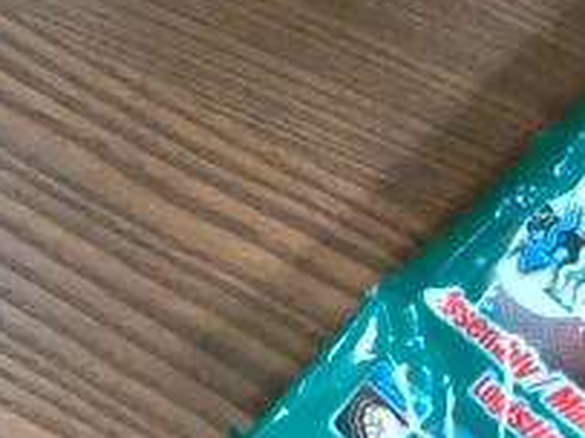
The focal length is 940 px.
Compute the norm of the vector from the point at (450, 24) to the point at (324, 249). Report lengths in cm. 5.9cm
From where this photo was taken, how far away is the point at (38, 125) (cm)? 20.9cm
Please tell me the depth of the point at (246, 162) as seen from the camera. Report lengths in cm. 21.5cm
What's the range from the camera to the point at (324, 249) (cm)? 22.1cm
